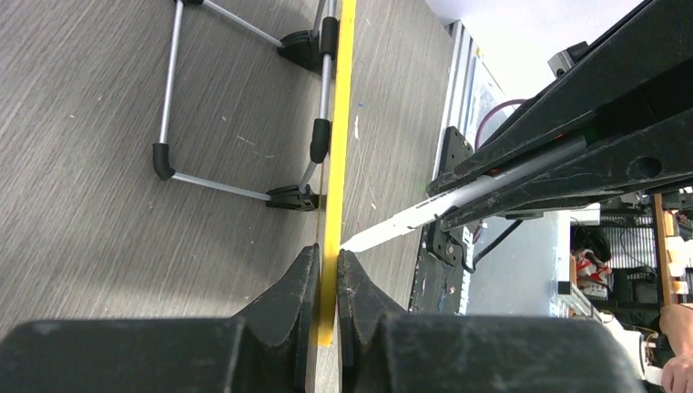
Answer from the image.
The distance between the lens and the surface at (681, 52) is 125 mm.
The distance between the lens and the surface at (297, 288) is 100 mm.
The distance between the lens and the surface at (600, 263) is 3739 mm.
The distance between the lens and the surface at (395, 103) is 504 mm.
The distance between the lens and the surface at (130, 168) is 260 mm.
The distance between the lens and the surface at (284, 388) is 64 mm.
